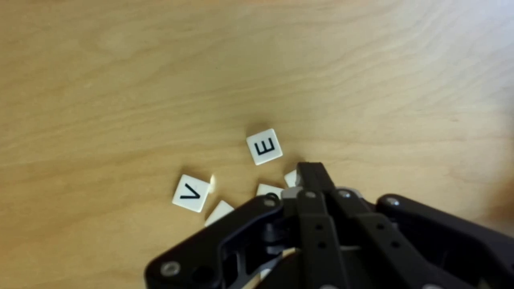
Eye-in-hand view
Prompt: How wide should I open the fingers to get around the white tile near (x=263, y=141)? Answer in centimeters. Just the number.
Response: 1.9

